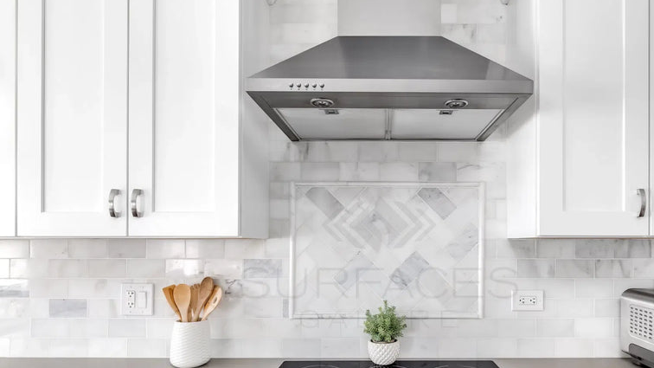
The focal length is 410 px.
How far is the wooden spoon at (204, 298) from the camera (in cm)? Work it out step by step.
Edges: (209, 276), (197, 319)
Physical size across the line of sight ≈ 17.6 cm
Size in the image = √((209 - 197)² + (319 - 276)²) = 45 px
Distance = focal length · physical size / size in the image = 410 · 17.6 / 45 = 160.4 cm
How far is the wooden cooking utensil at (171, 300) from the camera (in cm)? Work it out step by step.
Edges: (171, 284), (177, 319)
Physical size across the line of sight ≈ 13.6 cm
Size in the image = √((177 - 171)² + (319 - 284)²) = 36 px
Distance = focal length · physical size / size in the image = 410 · 13.6 / 36 = 154.9 cm
